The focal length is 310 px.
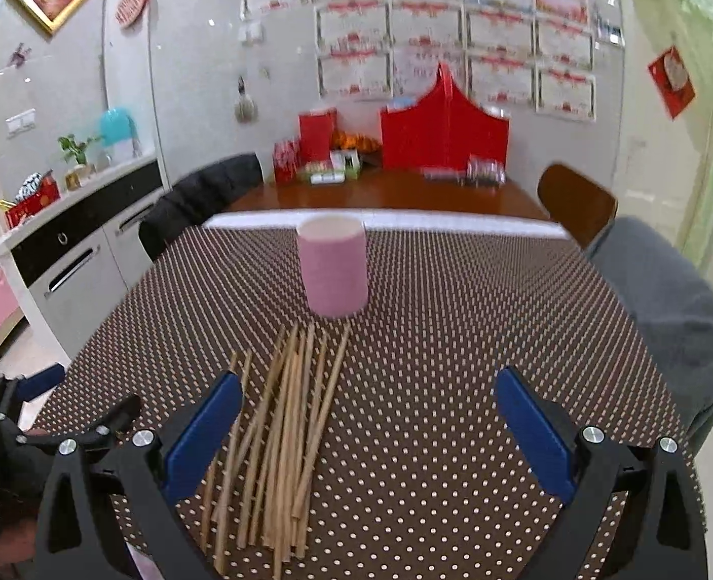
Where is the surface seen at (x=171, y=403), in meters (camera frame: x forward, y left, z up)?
(0.283, 0.203, -0.124)

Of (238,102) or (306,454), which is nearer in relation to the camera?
(306,454)

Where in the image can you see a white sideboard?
(74,244)

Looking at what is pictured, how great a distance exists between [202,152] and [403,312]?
1266 millimetres

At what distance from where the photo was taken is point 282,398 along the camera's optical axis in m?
0.29

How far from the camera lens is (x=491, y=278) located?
17.15 inches

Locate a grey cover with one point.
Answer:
(667, 305)

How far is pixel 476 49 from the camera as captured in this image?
808mm

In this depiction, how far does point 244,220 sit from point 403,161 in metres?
0.55

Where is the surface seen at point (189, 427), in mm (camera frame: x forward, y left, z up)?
(77, 50, -41)

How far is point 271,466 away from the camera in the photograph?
9.09 inches

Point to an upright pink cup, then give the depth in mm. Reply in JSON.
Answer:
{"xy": [335, 269], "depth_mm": 353}

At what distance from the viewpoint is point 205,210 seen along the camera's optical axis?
30.98 inches

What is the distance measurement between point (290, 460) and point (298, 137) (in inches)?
40.23

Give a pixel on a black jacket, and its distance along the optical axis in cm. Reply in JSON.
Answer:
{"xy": [200, 198], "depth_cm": 77.1}

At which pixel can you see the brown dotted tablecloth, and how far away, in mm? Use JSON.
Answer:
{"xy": [444, 376], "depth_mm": 304}

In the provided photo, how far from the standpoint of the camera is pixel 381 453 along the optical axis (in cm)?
24.0

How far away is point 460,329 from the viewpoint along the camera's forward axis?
1.176 feet

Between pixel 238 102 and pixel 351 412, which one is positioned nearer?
pixel 351 412

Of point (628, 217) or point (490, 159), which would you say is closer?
point (628, 217)

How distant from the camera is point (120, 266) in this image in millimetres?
1049

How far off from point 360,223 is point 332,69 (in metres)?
0.93
